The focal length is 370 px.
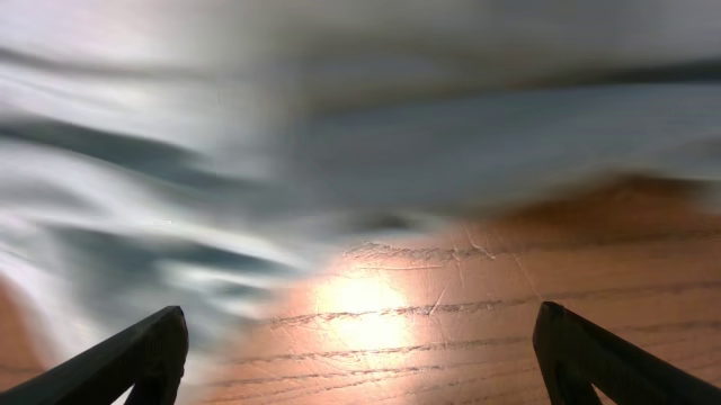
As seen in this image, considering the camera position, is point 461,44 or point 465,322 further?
point 465,322

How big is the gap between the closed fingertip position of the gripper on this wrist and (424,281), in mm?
56

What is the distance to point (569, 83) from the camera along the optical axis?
122mm

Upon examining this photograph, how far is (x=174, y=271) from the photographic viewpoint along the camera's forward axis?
159 mm

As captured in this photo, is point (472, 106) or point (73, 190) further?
point (73, 190)

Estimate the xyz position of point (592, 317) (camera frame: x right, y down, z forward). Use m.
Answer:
(0.089, 0.044, 0.137)

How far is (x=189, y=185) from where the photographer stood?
15.0 centimetres

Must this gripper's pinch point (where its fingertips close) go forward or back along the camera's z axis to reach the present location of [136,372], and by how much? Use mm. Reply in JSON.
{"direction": "back", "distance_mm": 19}

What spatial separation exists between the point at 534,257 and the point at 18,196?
0.724 ft

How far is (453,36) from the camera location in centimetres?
12.4

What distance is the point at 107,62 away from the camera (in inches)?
5.64

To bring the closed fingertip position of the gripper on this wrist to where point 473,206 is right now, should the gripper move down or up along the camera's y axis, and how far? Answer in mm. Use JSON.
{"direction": "up", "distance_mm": 33}

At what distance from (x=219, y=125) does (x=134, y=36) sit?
0.047 meters

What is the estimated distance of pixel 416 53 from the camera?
0.415 feet

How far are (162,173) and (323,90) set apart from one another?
76mm

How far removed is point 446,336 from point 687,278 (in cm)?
8.8

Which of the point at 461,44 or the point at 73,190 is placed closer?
the point at 461,44

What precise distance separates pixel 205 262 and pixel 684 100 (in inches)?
7.30

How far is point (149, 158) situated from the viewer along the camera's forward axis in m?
0.150

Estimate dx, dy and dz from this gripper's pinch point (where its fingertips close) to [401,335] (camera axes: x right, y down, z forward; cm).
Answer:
(1.8, 2.1, 5.5)

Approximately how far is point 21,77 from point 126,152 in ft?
0.174

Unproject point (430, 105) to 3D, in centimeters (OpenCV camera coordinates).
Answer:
(2.6, -3.4, 13.0)

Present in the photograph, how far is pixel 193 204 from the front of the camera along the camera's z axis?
0.496ft

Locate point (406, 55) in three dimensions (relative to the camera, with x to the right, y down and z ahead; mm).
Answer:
(17, -51, 127)

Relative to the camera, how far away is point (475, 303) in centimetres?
14.2
